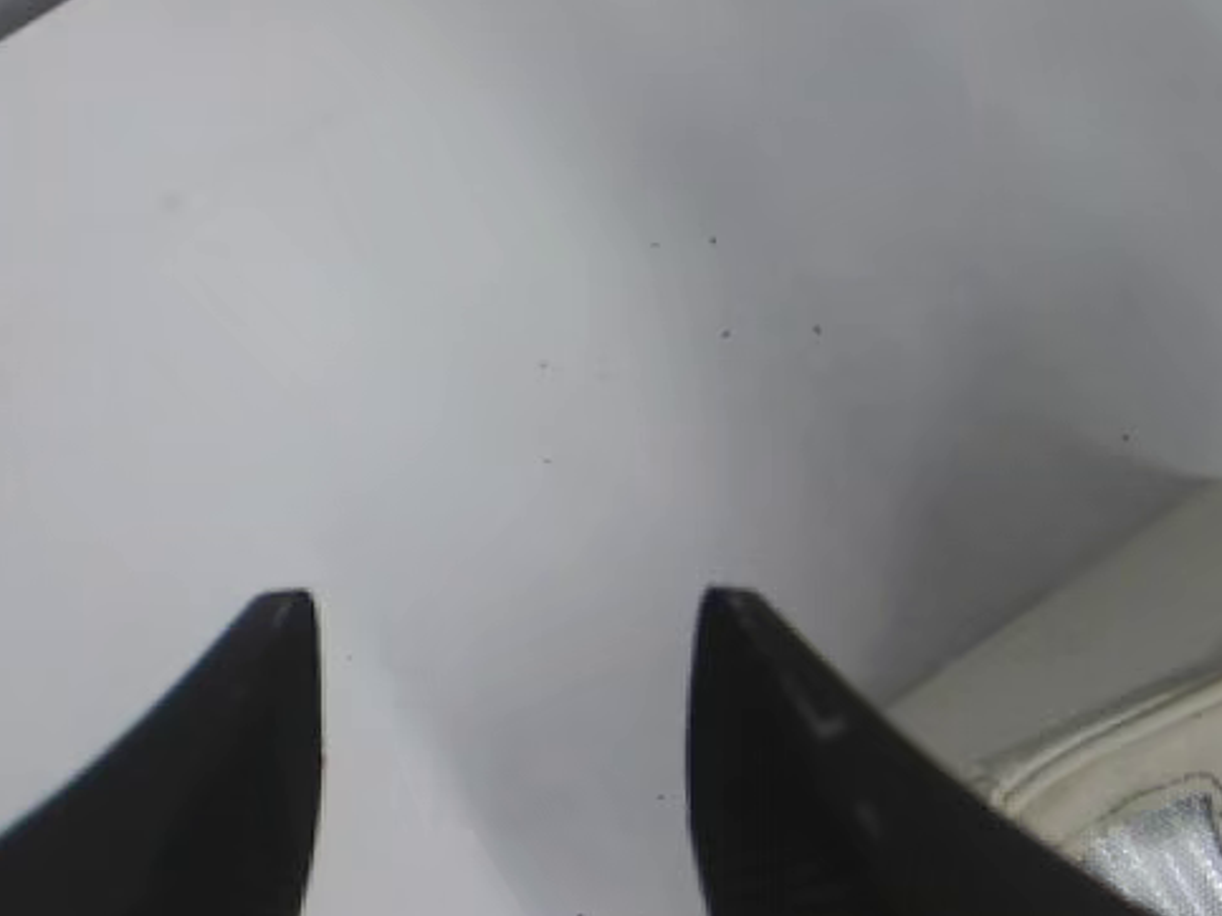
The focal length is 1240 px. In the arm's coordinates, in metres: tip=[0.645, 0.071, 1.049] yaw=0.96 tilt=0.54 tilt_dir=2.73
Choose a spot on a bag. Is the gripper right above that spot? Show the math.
Bag: at (1147, 778)
Spot straight below the gripper: (587, 581)
Error right in the image: about 0.110 m
Error up in the image: about -0.032 m
Image right, in the arm's axes = (cos(yaw), sin(yaw)) = (cos(0.96), sin(0.96)) = (0.574, 0.819)
Image up, in the arm's axes = (-sin(yaw), cos(yaw)) = (-0.819, 0.574)
Move = error right * image right + error up * image up = 0.110 * (0.574, 0.819) + (-0.032) * (-0.819, 0.574) = (0.089, 0.072) m
Target = tip + move = (0.645, 0.071) + (0.089, 0.072) = (0.734, 0.143) m
Length of the move = sqrt(0.089^2 + 0.072^2) = 0.114 m
Lined up (within 0.02 m)? 0.114 >= 0.02, so no
